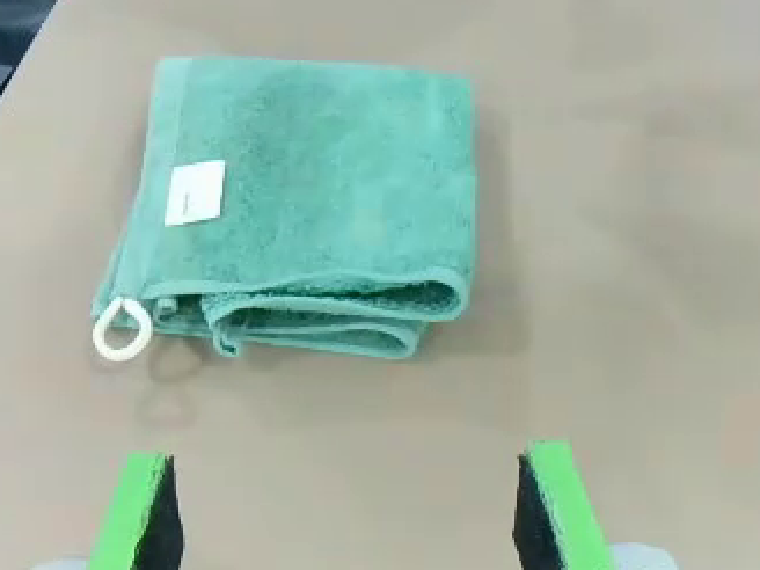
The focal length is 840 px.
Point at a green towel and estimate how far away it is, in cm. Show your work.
Pixel: (337, 246)
Endpoints: (136, 201), (474, 219)
Apparent span = √((474 − 136)² + (219 − 201)²) = 338 px
True span ≈ 17.4 cm
Distance from the camera = focal length × true span / apparent span = 840 × 17.4 / 338 = 43.2 cm
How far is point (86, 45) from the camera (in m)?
0.538
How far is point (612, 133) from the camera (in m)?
0.475
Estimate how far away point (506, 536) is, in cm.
34.8
